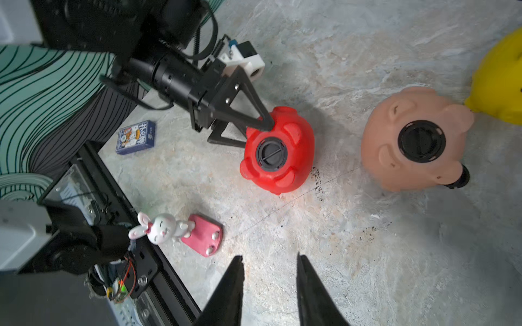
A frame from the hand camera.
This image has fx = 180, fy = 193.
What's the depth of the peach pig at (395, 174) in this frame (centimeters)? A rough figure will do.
~21 centimeters.
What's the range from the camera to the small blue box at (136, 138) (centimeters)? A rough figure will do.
~43 centimeters.
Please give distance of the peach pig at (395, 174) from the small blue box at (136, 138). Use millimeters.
~507 millimeters.
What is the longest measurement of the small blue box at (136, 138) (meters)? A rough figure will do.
~0.10 meters.
